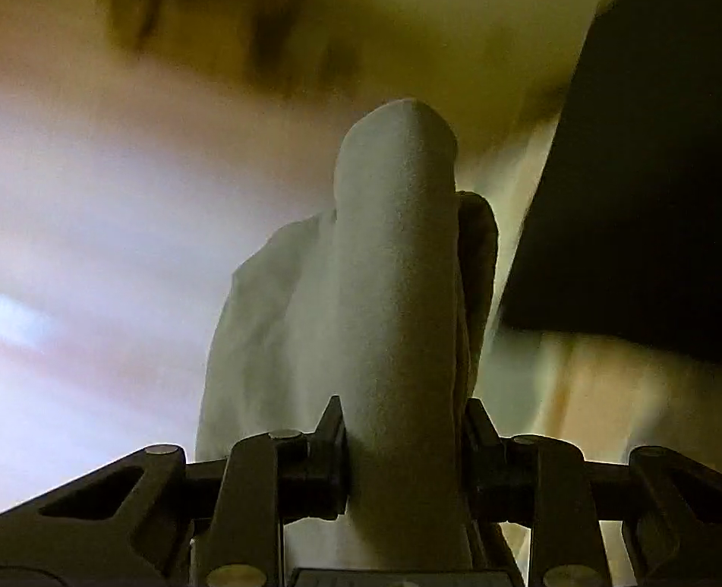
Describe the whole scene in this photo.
A black two-jawed gripper holds a folded piece of greyish fabric upright in the middle of the view. The background is heavily blurred, with a bright, pale area on the left and brownish tones at the top. A large dark, flat-looking shape fills the upper right.

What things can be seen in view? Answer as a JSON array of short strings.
["black gripper jaws", "folded greyish fabric", "large dark flat-looking shape", "blurred background"]

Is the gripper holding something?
Yes, it is.

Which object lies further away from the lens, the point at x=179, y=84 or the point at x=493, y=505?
point at x=179, y=84

